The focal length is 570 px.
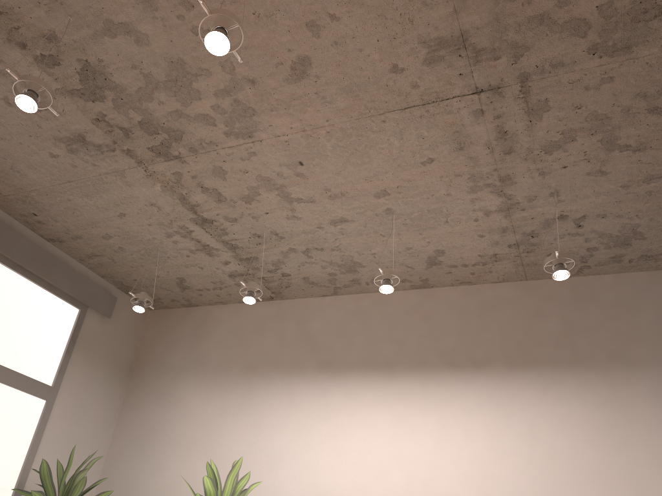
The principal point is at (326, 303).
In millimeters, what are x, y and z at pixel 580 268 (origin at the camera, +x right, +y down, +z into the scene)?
(1477, -204, 3326)

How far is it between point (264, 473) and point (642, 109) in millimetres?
2866

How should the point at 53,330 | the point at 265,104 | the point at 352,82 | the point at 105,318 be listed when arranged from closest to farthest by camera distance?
the point at 352,82, the point at 265,104, the point at 53,330, the point at 105,318

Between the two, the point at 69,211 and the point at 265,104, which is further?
the point at 69,211

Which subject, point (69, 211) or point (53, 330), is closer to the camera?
point (69, 211)

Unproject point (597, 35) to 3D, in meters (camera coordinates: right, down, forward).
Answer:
(0.94, -0.94, 1.99)

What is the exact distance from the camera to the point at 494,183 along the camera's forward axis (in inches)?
109

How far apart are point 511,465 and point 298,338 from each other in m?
1.66

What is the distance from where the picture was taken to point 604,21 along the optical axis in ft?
6.37

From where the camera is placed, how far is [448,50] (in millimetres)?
2129

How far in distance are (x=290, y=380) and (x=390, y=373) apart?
716mm

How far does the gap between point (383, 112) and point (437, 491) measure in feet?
6.70

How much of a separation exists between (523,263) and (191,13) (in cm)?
224

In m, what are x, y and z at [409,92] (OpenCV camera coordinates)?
(0.34, -0.86, 2.33)

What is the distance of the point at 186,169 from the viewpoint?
300 cm

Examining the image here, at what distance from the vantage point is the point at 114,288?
4.48 m

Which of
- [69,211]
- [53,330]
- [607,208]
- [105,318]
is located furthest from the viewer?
[105,318]

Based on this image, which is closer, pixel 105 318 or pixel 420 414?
pixel 420 414

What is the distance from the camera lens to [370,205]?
120 inches

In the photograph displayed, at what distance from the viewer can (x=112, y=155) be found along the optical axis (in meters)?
2.99

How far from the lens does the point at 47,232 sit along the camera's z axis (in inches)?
151

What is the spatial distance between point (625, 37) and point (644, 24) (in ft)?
0.21

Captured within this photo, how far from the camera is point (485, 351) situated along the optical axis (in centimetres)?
344
